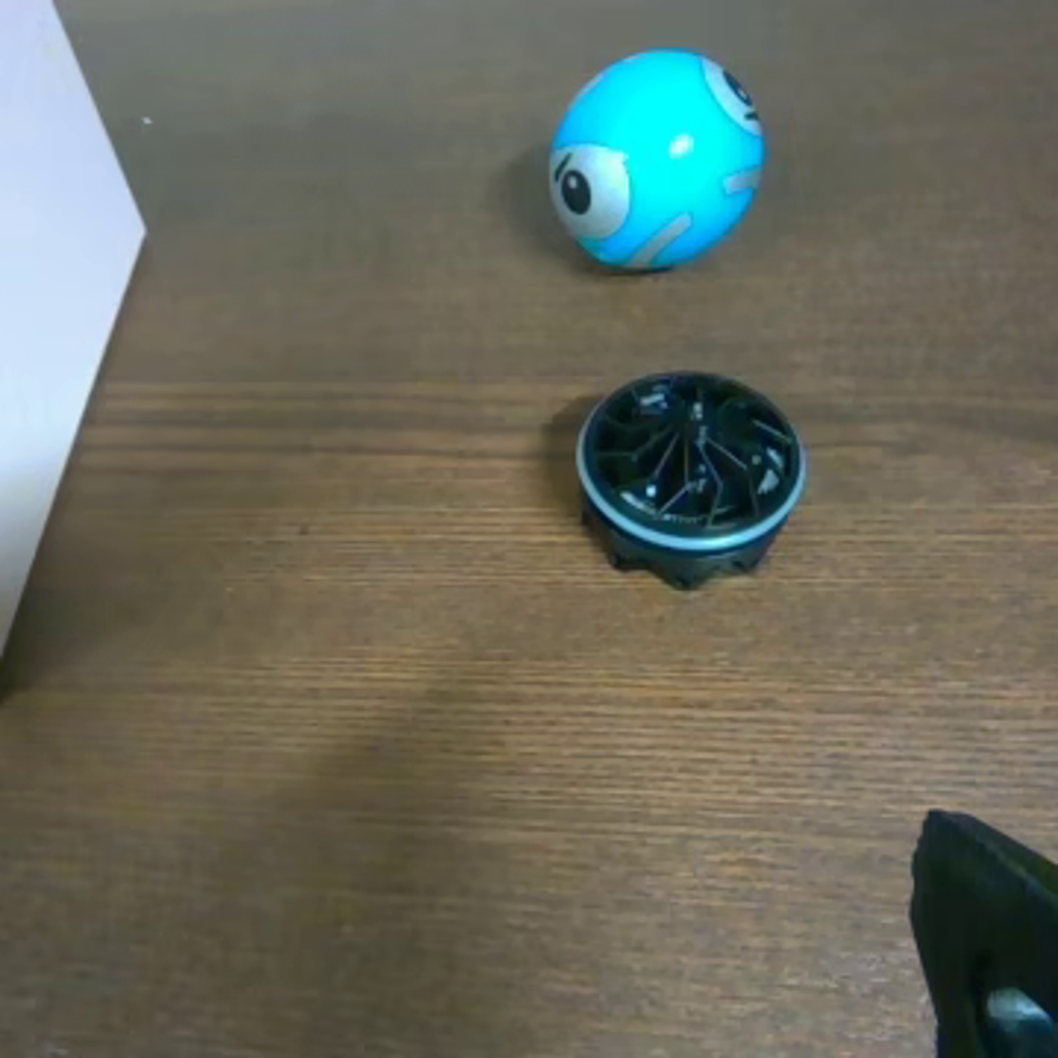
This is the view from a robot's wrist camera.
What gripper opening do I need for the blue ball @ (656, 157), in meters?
0.058
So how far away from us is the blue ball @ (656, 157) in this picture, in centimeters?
25.7
